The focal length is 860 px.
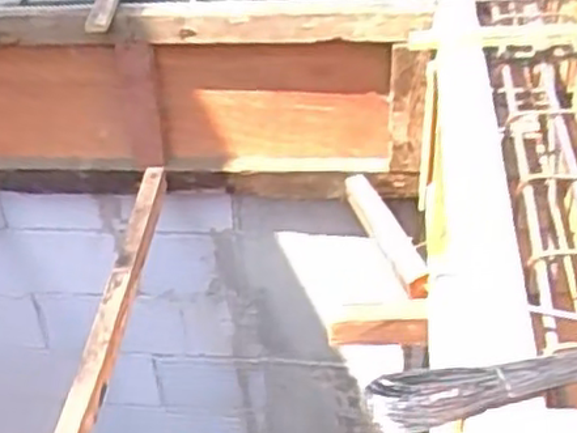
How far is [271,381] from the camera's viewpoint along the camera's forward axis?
225.7 centimetres

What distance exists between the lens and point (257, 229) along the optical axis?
2004mm

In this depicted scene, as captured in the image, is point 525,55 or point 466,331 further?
point 466,331

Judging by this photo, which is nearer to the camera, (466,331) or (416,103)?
(416,103)

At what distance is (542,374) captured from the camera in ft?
2.654

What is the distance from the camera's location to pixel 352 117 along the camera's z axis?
69.27 inches

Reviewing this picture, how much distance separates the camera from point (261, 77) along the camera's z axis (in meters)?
1.755

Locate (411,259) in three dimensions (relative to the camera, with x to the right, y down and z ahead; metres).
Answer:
(0.265, 0.094, 1.870)

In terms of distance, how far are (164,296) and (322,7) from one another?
87.9cm

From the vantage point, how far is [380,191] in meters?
1.828

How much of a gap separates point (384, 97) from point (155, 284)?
2.647 ft

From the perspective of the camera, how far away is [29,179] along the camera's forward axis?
6.491 feet

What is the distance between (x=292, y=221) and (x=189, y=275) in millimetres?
337

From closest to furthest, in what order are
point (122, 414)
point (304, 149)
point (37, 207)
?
1. point (304, 149)
2. point (37, 207)
3. point (122, 414)

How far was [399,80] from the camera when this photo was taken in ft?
5.398

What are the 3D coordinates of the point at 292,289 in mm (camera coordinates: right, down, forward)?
(9, 180, 2091)

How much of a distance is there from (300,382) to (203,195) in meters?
0.617

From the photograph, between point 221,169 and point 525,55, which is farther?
point 221,169

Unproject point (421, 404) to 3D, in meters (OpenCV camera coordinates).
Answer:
(0.123, 0.174, 0.790)

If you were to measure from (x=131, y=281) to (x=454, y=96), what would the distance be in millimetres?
677

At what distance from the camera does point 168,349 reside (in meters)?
2.257

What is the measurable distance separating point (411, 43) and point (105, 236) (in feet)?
3.041

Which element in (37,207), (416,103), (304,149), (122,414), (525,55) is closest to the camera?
(525,55)
